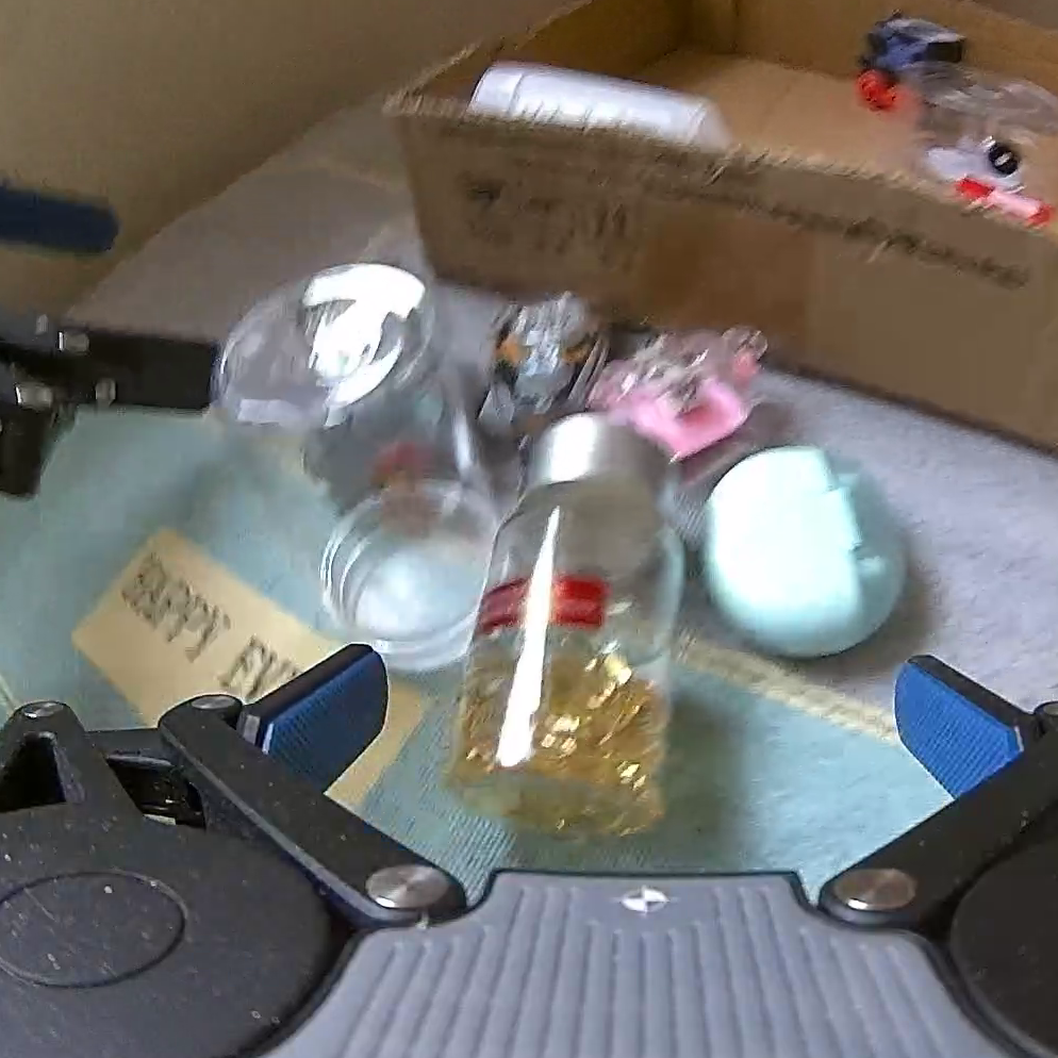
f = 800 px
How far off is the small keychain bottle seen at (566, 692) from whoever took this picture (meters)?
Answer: about 0.132 m
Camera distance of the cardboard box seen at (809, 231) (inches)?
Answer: about 8.3 in
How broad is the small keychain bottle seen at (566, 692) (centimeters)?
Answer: about 3.7 cm
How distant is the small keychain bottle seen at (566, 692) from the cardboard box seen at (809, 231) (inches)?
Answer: about 5.7 in
